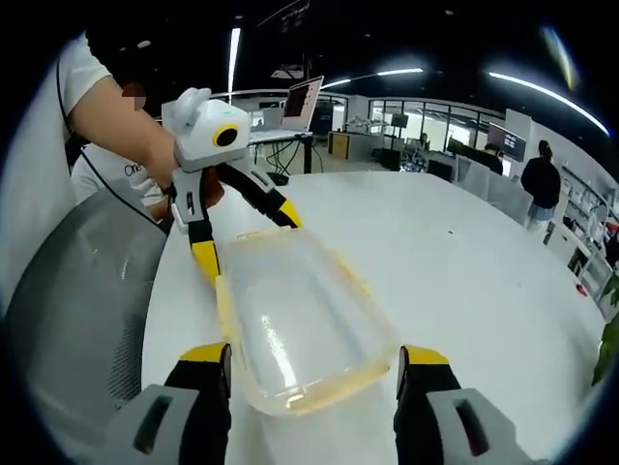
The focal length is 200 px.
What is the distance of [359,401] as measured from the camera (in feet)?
0.46

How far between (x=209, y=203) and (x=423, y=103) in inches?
263.93

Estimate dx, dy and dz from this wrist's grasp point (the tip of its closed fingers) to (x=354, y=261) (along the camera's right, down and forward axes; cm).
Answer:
(5.5, -3.6, 17.7)

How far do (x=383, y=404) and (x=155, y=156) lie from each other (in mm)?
355

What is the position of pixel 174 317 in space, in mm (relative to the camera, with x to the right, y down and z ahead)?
(-168, 86, 202)

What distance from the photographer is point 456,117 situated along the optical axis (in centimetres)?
371.3

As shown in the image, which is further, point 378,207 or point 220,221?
point 378,207

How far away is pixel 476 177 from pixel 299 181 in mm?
998

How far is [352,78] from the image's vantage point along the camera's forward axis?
13.863 ft

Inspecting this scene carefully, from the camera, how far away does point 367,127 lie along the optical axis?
15.599 feet

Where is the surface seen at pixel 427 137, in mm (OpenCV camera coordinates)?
(3168, -3019, 4290)

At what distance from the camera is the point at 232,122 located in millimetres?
155

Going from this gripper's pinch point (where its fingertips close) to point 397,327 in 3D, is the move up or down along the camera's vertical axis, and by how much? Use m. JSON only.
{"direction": "down", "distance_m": 0.036}

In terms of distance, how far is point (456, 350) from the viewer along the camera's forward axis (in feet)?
0.56

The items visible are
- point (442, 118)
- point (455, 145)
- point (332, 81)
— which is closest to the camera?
point (455, 145)

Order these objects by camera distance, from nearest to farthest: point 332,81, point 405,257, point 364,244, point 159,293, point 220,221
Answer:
point 159,293, point 405,257, point 364,244, point 220,221, point 332,81

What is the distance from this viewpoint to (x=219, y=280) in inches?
6.62

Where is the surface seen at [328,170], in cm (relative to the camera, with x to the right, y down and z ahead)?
(35.1, -153.7, 381.0)

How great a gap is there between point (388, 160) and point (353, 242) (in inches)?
198.03

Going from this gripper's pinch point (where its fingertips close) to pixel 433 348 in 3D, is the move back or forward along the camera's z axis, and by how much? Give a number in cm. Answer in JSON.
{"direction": "forward", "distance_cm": 5.1}

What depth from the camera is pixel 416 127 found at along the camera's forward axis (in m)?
4.55

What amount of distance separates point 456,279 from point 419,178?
713 mm

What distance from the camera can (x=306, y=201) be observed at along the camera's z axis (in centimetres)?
48.8

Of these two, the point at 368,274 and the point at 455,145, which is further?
the point at 455,145

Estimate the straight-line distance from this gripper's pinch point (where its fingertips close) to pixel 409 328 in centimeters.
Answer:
13.3

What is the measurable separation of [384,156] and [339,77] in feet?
9.13

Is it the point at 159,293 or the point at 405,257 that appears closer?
the point at 159,293
